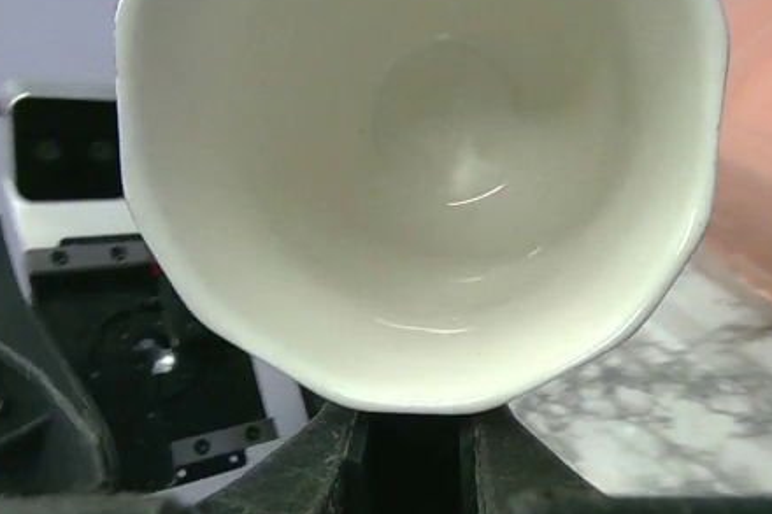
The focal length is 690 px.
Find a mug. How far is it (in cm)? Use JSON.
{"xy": [423, 88], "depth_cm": 13.1}
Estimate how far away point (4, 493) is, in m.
0.199
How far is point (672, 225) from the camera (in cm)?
10.4
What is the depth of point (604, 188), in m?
0.119
